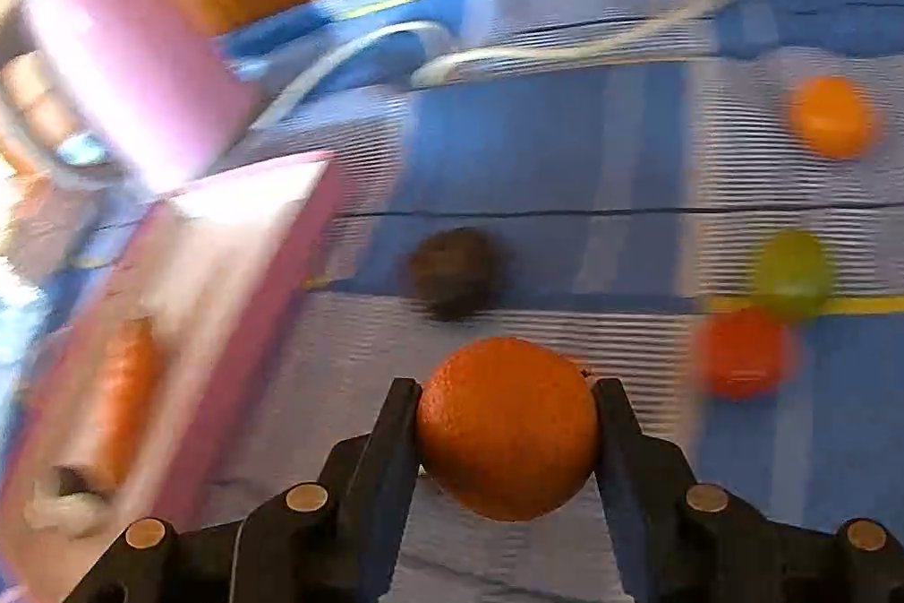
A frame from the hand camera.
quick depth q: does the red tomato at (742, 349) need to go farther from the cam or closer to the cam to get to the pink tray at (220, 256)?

Farther.

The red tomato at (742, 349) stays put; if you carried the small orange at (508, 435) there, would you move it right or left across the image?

Right.

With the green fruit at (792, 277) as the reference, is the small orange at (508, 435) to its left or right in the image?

Left.

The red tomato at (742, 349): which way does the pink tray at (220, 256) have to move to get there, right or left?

Right.

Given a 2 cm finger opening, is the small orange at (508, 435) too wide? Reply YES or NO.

YES.

